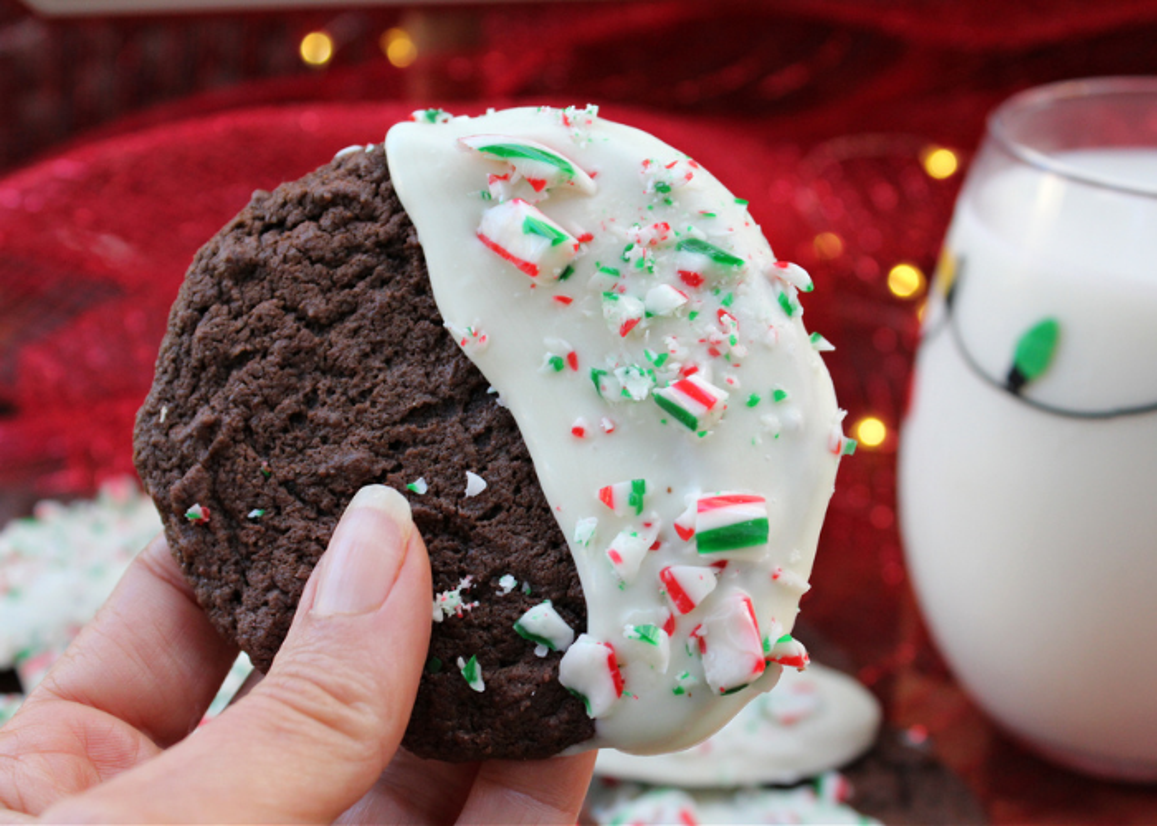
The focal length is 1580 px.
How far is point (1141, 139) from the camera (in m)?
0.287
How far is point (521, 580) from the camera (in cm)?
19.5
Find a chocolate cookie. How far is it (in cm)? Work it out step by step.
Location: (339, 420)
Edge pixels: (225, 227), (528, 757)
Size in pixels = sqrt((528 - 225)**2 + (757 - 227)**2) = 610 px
Actual size ~ 7.7 cm
Distance = focal length * actual size / size in pixels = 1580 * 7.7 / 610 = 19.9 cm
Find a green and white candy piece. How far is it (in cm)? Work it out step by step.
Location: (534, 162)
Edge pixels: (460, 137), (597, 189)
Size in pixels = sqrt((597 - 460)**2 + (189 - 137)**2) = 147 px
Actual size ~ 1.8 cm
Distance = focal length * actual size / size in pixels = 1580 * 1.8 / 147 = 19.3 cm
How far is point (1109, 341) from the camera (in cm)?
24.4
